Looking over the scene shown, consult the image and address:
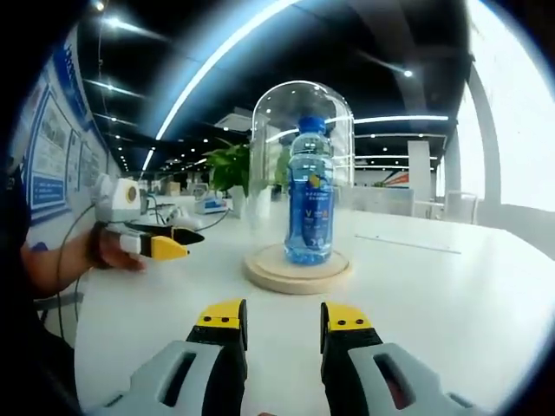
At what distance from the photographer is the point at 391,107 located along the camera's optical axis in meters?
2.80

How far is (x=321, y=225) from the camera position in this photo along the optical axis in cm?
23.8

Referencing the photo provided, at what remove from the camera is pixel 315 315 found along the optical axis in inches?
6.29

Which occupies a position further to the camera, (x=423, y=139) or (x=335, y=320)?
(x=423, y=139)

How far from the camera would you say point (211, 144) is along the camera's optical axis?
15.444ft

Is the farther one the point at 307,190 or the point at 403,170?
the point at 403,170

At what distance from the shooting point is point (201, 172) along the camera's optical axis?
176.47 inches

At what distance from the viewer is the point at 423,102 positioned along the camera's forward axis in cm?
230.8

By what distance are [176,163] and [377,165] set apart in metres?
5.80

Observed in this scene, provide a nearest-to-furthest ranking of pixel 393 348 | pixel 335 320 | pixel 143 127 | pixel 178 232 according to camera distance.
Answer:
pixel 393 348 → pixel 335 320 → pixel 178 232 → pixel 143 127

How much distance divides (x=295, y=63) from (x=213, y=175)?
264.4 centimetres

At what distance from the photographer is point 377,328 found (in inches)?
4.99

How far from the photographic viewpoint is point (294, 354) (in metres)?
0.11

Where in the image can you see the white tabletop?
(451, 295)

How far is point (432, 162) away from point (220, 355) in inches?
229.84

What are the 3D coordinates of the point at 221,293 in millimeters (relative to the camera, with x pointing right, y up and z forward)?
(-75, -95, 193)

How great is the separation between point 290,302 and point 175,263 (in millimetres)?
203

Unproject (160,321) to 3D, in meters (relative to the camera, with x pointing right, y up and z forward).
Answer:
(-0.117, -0.103, 0.121)
